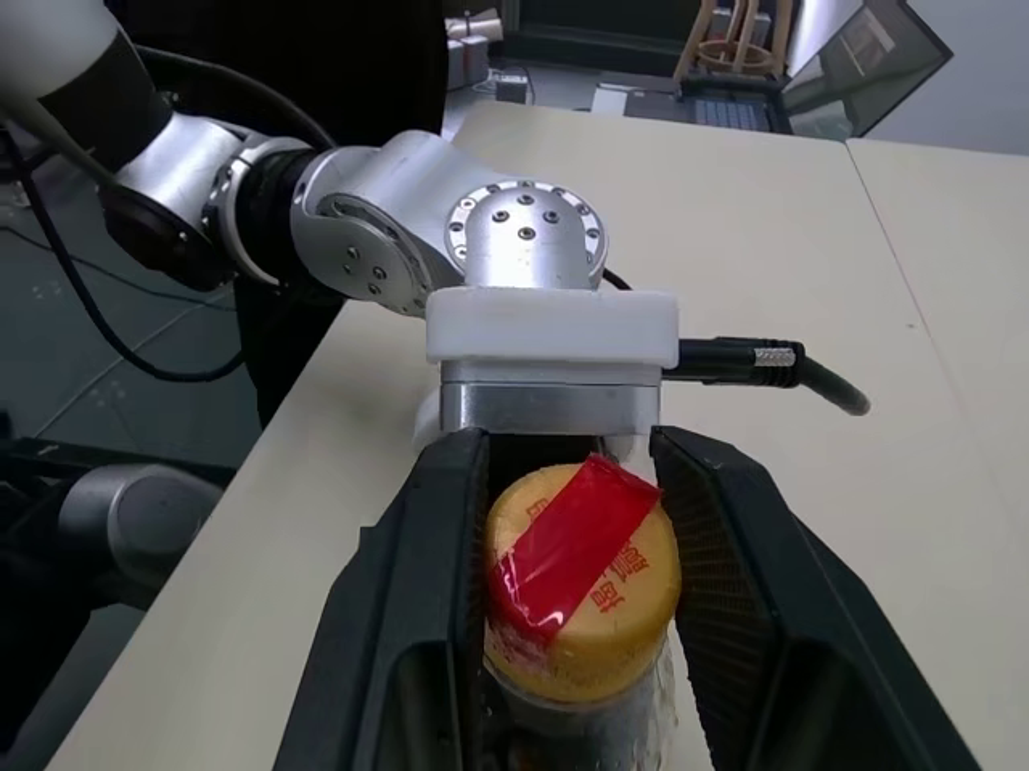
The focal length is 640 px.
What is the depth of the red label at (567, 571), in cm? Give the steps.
Real span ≈ 2.8 cm
Edges: (518, 630), (644, 480)
Span in pixels = √((644 - 518)² + (630 - 480)²) = 196 px
Distance = focal length · real span / span in pixels = 640 · 2.8 / 196 = 9.1 cm
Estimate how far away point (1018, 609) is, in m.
0.288
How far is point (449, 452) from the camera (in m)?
0.081
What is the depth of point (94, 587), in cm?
37.9
